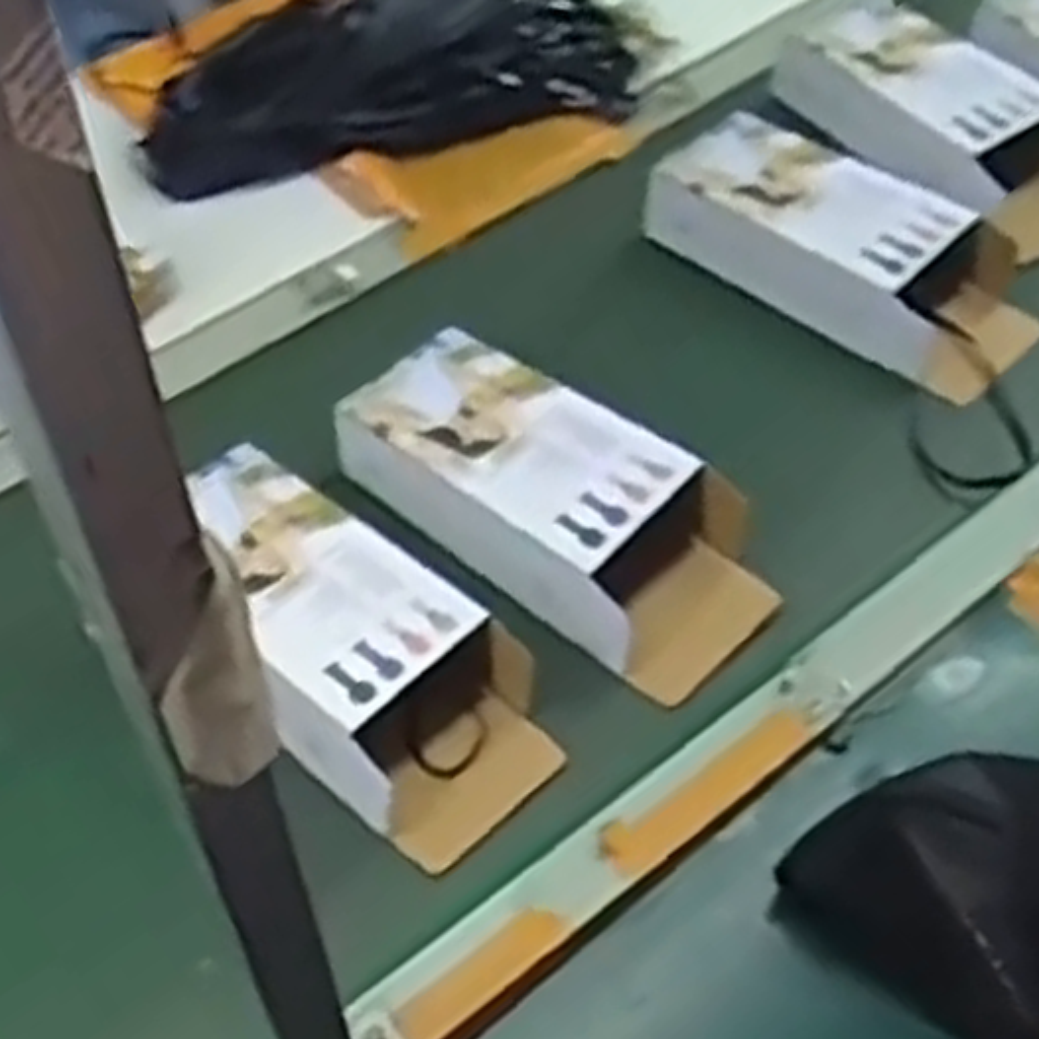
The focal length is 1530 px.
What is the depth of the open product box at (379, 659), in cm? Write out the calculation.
Edges: (188, 477), (531, 795)
Real span: about 24.2 cm
Apparent span = sqrt((531 - 188)^2 + (795 - 477)^2) = 468 px
Depth = focal length * real span / apparent span = 1530 * 24.2 / 468 = 79.1 cm
